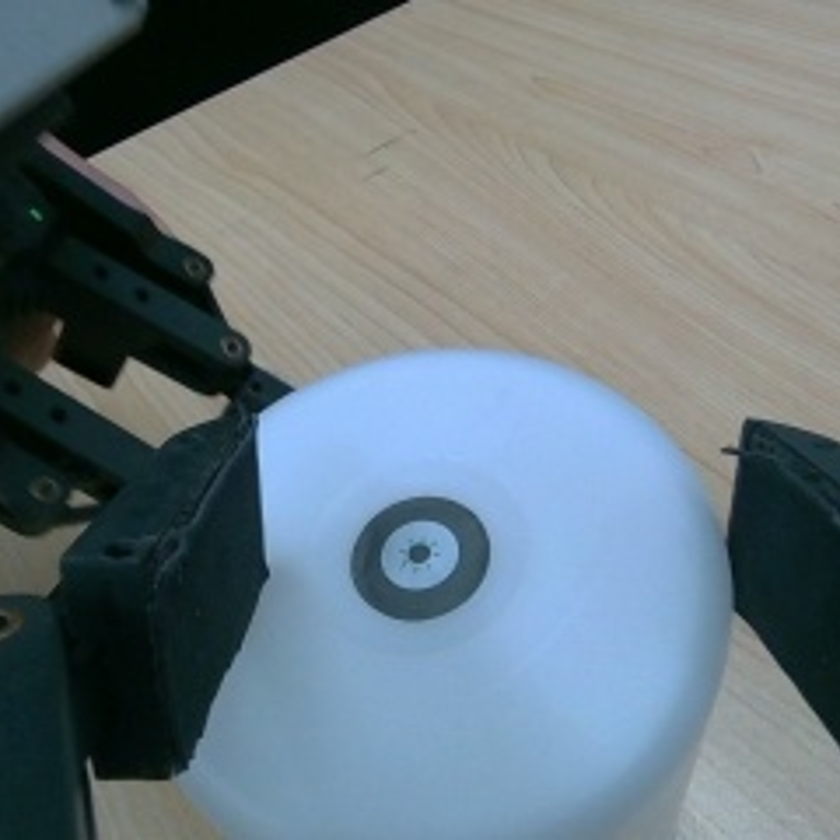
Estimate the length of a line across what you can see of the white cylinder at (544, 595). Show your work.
True size ≈ 5.3 cm
Edge pixels: (264, 595), (729, 595)
Size in pixels = 729 - 264 = 465 px
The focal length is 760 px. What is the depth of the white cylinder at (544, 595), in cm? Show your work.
Depth = focal length × true size / size in pixels = 760 × 5.3 / 465 = 8.7 cm
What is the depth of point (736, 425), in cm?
25.5
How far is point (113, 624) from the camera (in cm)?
6.3
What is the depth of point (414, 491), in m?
0.095
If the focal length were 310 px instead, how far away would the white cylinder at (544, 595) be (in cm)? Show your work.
Depth = focal length × true size / size in pixels = 310 × 5.3 / 465 = 3.5 cm
